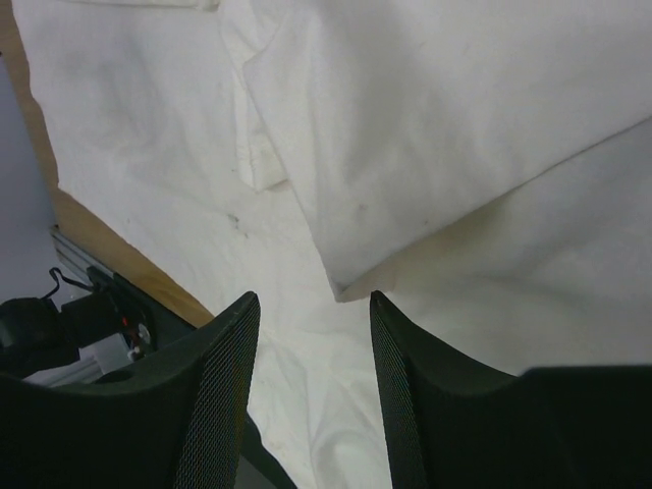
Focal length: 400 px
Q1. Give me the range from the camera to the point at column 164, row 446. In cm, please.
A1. 6.5

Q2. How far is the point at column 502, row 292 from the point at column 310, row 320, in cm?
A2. 12.7

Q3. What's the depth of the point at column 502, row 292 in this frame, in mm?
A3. 159

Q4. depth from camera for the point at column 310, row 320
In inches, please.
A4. 9.9

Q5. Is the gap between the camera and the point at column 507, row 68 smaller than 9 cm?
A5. no

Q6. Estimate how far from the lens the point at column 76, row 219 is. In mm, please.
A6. 571

